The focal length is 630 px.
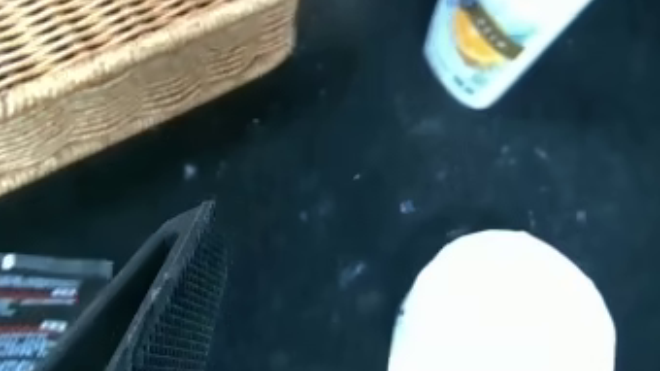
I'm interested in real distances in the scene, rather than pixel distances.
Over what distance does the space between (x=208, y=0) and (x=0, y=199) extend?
0.444ft

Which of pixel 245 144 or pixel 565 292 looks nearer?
pixel 565 292

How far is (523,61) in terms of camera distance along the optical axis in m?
0.305

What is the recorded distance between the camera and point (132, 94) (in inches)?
10.94

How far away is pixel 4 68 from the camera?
298 millimetres

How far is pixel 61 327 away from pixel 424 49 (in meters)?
0.227

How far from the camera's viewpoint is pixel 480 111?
0.347m

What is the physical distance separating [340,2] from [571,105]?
0.477 feet

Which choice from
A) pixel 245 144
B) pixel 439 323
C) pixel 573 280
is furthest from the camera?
pixel 245 144

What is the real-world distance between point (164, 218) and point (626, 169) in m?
0.257

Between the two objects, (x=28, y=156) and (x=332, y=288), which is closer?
(x=28, y=156)

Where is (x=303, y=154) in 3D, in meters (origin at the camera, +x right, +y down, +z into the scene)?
(-0.012, -0.015, 0.318)

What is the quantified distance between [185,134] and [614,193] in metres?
0.236

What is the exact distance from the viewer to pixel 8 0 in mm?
310

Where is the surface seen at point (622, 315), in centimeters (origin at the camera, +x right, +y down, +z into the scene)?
(16.0, 7.1, 32.2)

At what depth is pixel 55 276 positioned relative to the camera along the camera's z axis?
0.275 metres

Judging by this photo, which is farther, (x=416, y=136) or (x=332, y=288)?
(x=416, y=136)

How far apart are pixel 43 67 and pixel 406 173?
0.175 meters

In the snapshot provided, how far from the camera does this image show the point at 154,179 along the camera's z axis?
0.300 meters

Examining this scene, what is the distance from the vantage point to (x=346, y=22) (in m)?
0.348

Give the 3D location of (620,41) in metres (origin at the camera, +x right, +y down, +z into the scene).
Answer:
(0.183, -0.091, 0.383)

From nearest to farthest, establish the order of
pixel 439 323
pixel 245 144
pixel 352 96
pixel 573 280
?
pixel 439 323 < pixel 573 280 < pixel 245 144 < pixel 352 96

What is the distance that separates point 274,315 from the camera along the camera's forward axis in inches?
11.40
